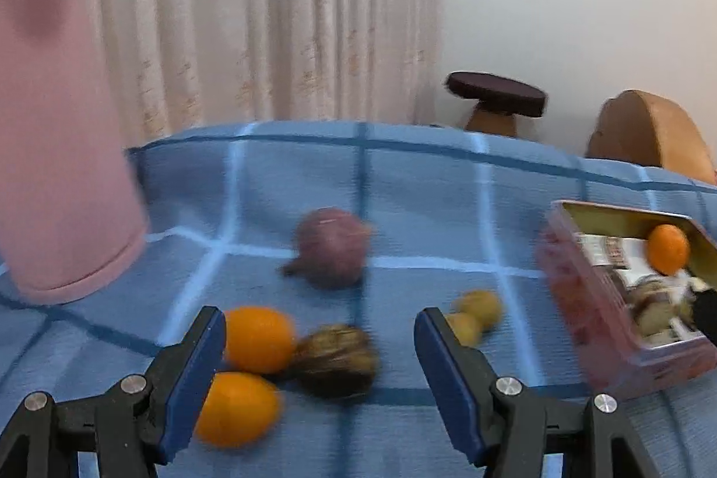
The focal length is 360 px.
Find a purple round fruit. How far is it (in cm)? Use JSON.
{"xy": [331, 246], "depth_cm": 20.5}
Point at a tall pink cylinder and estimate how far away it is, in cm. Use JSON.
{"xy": [39, 146], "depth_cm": 16.6}
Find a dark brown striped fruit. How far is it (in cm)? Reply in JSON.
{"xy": [338, 357], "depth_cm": 15.7}
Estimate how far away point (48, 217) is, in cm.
18.4
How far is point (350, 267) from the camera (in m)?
0.210
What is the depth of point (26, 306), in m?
0.198
